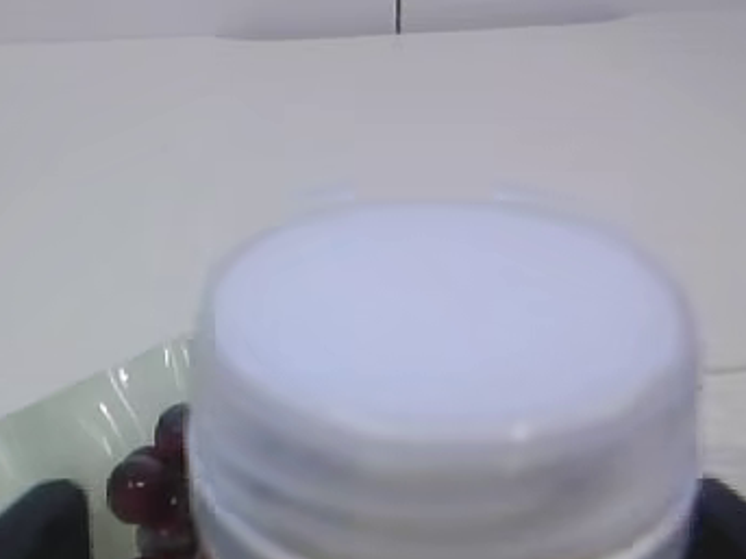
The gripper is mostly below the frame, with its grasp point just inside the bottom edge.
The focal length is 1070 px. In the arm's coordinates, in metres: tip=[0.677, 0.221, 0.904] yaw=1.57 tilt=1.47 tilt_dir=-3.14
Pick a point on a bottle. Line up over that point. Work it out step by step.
Bottle: at (444, 429)
Spot straight below the gripper: (375, 550)
Error right in the picture ≈ 0.003 m
Error up in the picture ≈ -0.035 m (measured parallel to the ground, though from here the point appears above the landing spot)
Picture right, in the arm's axes = (cos(yaw), sin(yaw)) = (cos(1.57), sin(1.57)) = (0.001, 1.000)
Picture up, in the arm's axes = (-sin(yaw), cos(yaw)) = (-1.000, 0.001)
Move = error right × picture right + error up × picture up = 0.003 × (0.001, 1.000) + (-0.035) × (-1.000, 0.001) = (0.035, 0.003) m
Target = tip + move = (0.677, 0.221) + (0.035, 0.003) = (0.712, 0.224) m
Length of the move = √(0.035² + 0.003²) = 0.035 m
Already lined up (within 0.02 m)? 0.035 ≥ 0.02, so no
